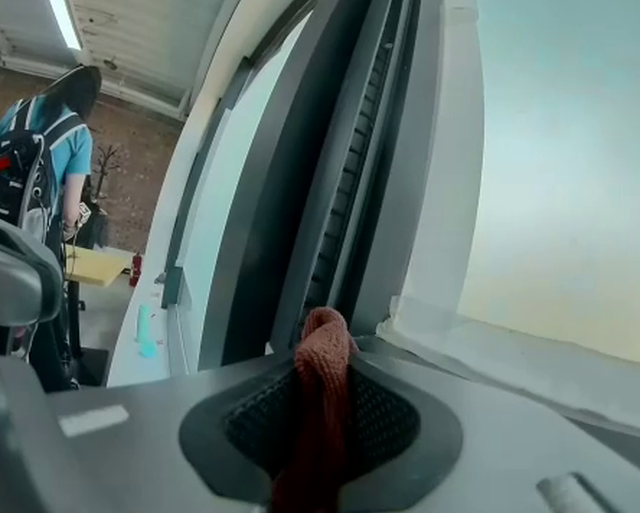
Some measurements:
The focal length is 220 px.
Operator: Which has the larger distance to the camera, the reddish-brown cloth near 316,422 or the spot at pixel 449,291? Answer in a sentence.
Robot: I'd go with the spot at pixel 449,291.
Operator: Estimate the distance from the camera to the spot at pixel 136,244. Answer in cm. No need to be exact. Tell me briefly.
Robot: 286 cm, roughly.
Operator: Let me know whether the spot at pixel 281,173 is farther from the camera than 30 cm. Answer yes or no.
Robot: No.
